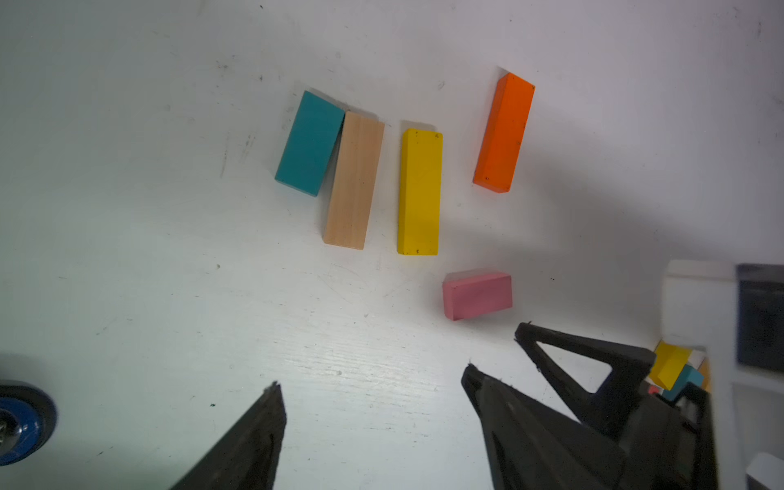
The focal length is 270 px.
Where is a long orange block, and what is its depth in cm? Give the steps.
Location: (510, 109)
Endpoints: (490, 189), (518, 76)
Span in pixels = √((518 - 490)² + (189 - 76)²) = 116 px
True span ≈ 9.1 cm
Depth = focal length × true span / span in pixels = 270 × 9.1 / 116 = 21.2 cm
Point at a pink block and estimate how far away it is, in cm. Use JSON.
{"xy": [477, 291], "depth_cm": 22.9}
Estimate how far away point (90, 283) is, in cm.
16.8
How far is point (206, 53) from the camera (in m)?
0.177
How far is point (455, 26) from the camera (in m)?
0.225
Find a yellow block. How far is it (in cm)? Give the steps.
Location: (423, 143)
Endpoints: (400, 191), (439, 193)
Span in pixels = √((439 - 400)² + (193 - 191)²) = 39 px
True span ≈ 3.1 cm
Depth = focal length × true span / span in pixels = 270 × 3.1 / 39 = 21.5 cm
